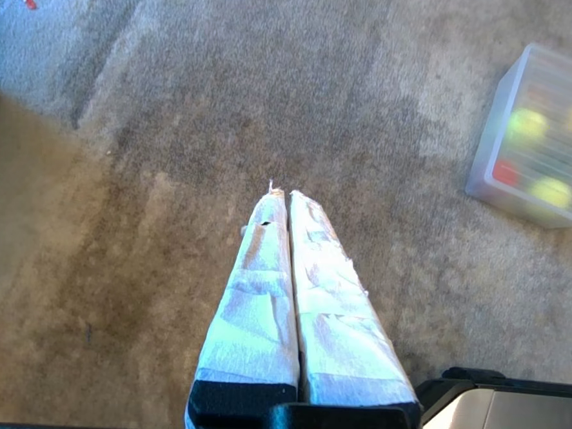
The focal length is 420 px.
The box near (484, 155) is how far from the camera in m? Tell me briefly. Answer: I'd say 0.707 meters.
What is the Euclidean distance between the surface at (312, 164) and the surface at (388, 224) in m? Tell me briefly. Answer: My estimate is 0.158 meters.
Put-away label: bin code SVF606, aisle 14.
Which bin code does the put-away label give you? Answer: The bin code on the label is SVF606.
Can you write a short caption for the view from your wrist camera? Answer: A gripper with white-wrapped fingers points down at a worn brownish-grey carpet.
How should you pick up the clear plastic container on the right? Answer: Grip it gently by the sides and keep it level.
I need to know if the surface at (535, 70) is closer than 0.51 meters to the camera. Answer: no
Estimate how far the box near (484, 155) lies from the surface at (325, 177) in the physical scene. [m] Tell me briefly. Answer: Around 0.257 meters, point to point.
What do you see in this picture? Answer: Your two white-wrapped gripper fingers are over a patchy carpet, with a translucent container holding yellow and red items on the right and part of a dark-rimmed object at the bottom right.
